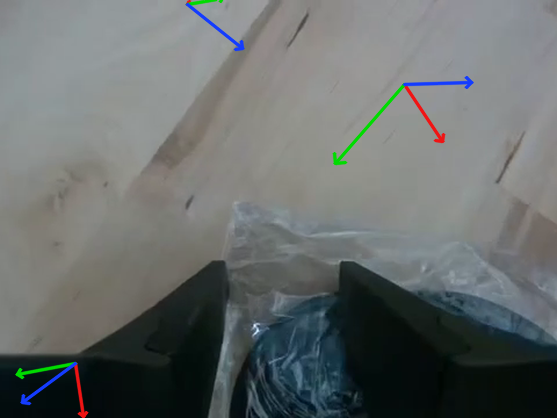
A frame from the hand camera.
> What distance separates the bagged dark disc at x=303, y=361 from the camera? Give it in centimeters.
9.9 cm
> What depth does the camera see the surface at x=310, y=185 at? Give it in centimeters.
10.9 cm
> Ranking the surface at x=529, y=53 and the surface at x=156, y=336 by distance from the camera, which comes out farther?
the surface at x=529, y=53
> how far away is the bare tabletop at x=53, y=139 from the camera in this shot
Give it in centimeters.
10.0 cm
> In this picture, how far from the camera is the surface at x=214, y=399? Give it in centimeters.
9.8 cm
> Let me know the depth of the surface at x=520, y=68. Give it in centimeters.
12.2 cm
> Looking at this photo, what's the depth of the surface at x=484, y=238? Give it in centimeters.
11.5 cm
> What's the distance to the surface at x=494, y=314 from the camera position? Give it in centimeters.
11.0 cm
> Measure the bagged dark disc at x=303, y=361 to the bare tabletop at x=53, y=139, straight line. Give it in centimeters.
9.1 cm
